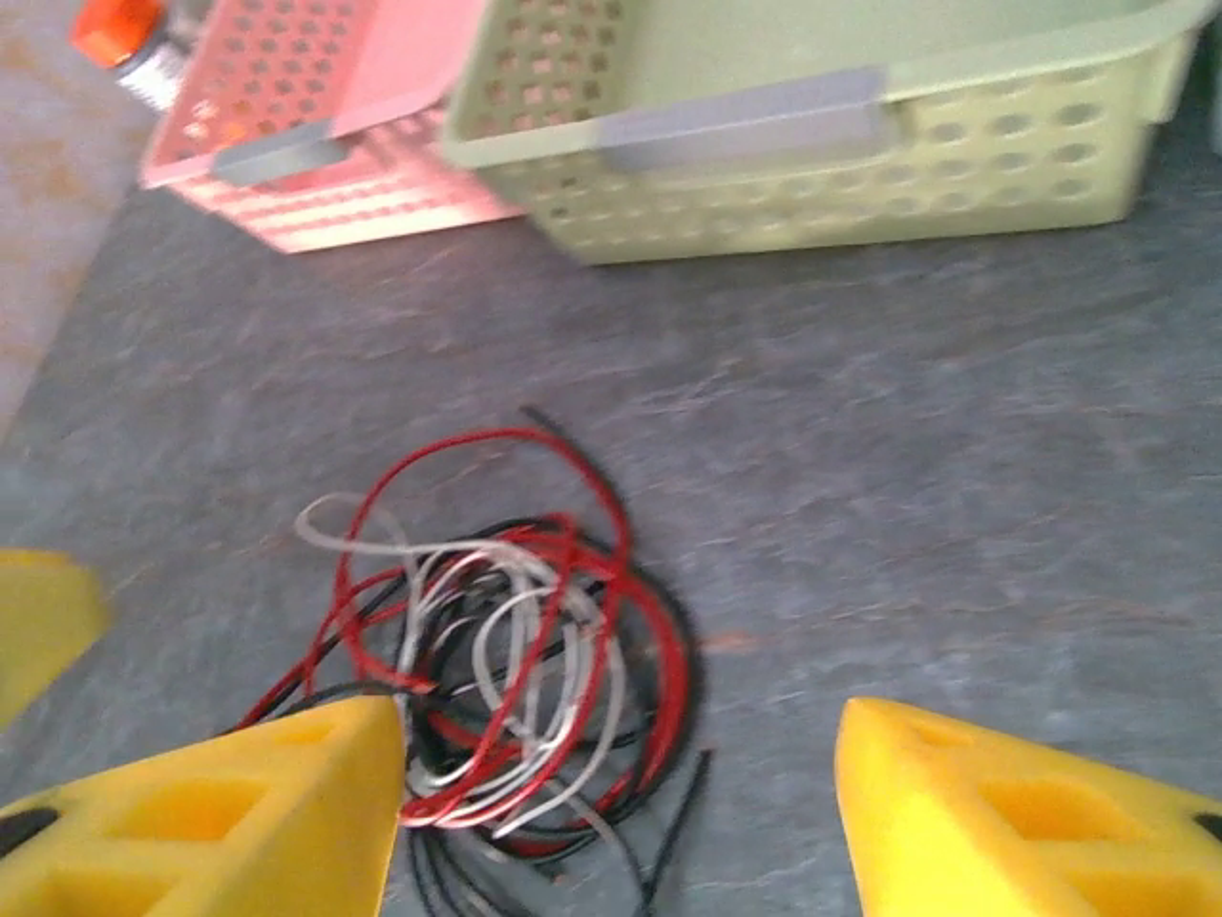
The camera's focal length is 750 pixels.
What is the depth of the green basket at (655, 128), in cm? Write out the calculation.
True size ≈ 20.1 cm
Edge pixels: (445, 131), (1150, 131)
Apparent size = 1150 - 445 = 705 px
Distance = focal length · true size / apparent size = 750 · 20.1 / 705 = 21.4 cm
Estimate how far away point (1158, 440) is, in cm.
19.5
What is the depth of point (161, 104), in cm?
43.8
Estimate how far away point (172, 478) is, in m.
0.41
